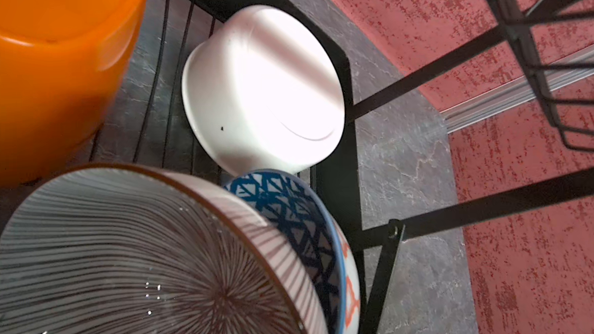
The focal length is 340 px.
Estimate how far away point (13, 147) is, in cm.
11.8
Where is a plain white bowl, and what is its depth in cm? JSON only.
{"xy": [261, 83], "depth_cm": 19.2}
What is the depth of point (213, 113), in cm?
19.7
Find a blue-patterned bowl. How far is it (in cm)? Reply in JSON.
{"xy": [274, 191], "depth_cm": 18.0}
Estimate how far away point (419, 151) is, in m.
0.532
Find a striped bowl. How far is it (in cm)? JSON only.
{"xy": [153, 305], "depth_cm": 13.6}
